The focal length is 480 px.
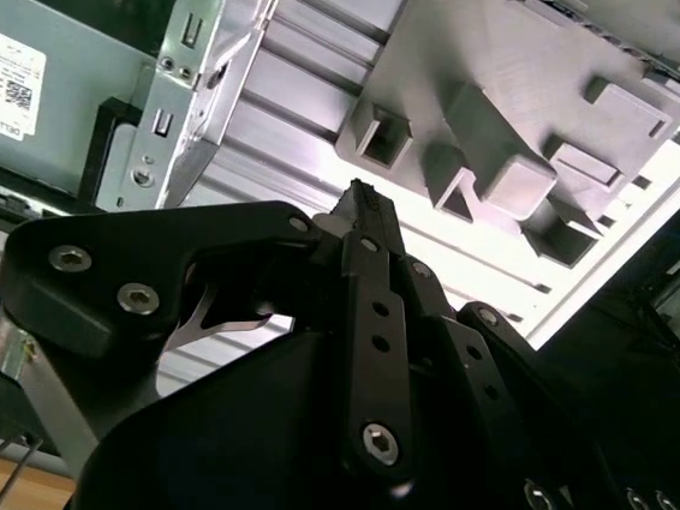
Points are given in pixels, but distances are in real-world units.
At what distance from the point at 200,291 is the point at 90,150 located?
12.8cm

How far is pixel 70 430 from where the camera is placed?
7.1cm

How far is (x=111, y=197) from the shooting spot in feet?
0.66

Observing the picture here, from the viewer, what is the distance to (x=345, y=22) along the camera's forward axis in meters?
0.32

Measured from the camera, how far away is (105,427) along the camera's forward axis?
2.70 inches

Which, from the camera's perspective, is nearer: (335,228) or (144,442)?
(144,442)

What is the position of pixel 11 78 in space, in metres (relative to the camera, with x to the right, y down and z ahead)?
(-0.134, -0.072, 0.187)

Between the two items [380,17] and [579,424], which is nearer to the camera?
[579,424]

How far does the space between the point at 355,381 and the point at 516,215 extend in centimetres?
18.1

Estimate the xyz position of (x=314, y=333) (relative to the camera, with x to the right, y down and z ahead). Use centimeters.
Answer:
(-0.5, 1.5, 9.3)

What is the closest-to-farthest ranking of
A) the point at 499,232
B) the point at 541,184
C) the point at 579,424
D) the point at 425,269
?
the point at 579,424, the point at 425,269, the point at 541,184, the point at 499,232

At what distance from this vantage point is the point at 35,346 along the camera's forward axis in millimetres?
74

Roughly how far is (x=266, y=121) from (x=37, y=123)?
17.9 centimetres

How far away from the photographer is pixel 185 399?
0.223 ft

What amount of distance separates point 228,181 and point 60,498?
2.625 ft

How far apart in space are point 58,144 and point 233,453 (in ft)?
0.63

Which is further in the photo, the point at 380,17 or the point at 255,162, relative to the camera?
the point at 255,162

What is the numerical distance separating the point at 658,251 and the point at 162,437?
152.3 cm

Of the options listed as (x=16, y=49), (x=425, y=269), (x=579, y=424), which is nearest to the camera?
(x=579, y=424)

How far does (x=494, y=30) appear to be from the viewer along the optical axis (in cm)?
31.1

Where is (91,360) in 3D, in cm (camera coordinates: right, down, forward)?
(-3.9, 1.6, 7.3)

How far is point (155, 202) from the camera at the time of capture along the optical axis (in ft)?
0.67

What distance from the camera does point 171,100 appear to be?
178 mm
